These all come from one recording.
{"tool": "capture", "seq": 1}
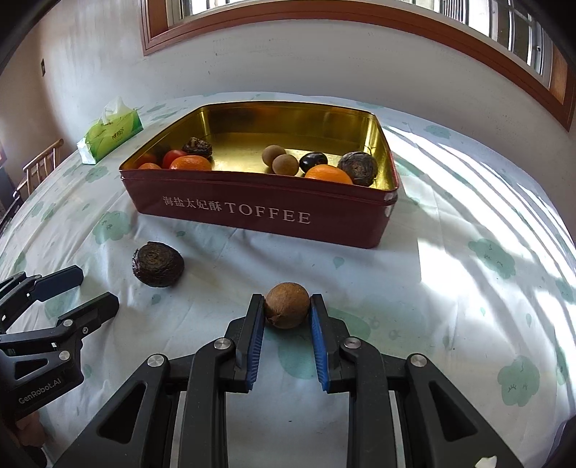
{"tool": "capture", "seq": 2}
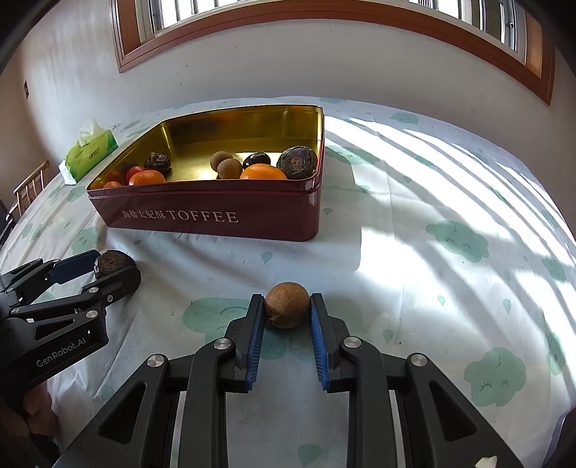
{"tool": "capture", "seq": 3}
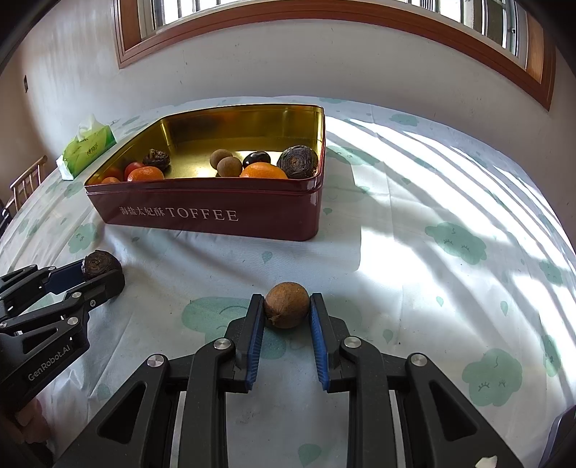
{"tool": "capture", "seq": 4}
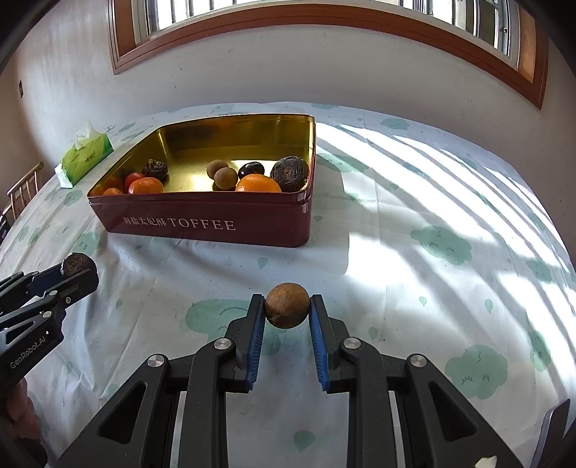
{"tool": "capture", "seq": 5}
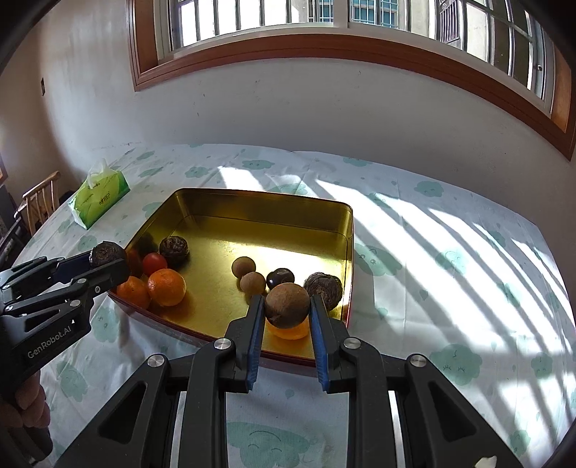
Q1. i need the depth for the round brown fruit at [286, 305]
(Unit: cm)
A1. 10.6

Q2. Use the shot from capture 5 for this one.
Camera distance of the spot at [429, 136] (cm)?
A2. 43.4

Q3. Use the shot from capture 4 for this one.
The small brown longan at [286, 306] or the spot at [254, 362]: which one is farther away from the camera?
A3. small brown longan at [286, 306]

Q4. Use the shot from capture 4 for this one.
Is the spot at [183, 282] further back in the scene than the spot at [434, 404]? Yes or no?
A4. yes

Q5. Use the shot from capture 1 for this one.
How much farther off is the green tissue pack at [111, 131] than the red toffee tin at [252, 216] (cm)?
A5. 13.8

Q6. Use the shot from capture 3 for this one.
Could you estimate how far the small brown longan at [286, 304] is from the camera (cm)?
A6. 10.6

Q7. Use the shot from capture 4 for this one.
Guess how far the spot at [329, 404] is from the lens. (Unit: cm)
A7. 9.7

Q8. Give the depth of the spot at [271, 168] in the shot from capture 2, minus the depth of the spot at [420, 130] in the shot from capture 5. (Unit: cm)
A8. -26.3

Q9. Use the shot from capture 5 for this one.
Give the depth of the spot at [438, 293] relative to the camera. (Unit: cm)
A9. 20.7

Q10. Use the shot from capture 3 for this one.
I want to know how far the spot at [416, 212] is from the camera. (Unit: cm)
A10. 18.2

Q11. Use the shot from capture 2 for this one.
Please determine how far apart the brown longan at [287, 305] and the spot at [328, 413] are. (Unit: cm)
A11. 6.3

